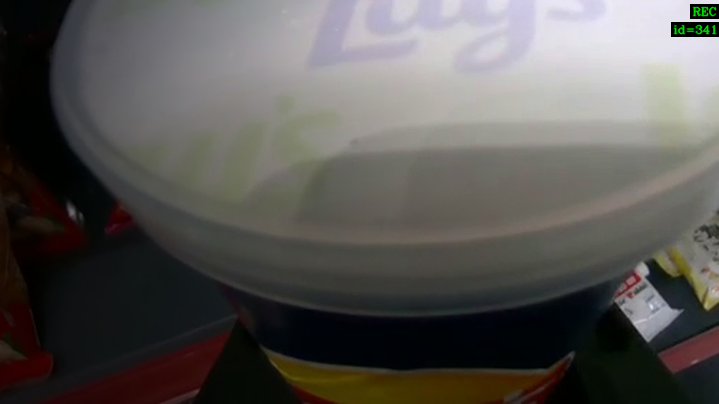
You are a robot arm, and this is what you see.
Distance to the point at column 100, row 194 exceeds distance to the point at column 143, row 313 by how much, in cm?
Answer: 11.5 cm.
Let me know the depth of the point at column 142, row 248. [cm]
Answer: 44.5 cm.
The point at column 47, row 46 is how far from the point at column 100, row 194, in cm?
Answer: 15.3 cm.
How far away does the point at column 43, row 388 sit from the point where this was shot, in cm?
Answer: 34.3 cm.
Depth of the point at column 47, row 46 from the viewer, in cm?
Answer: 48.7 cm.
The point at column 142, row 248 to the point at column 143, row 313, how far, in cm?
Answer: 8.5 cm.
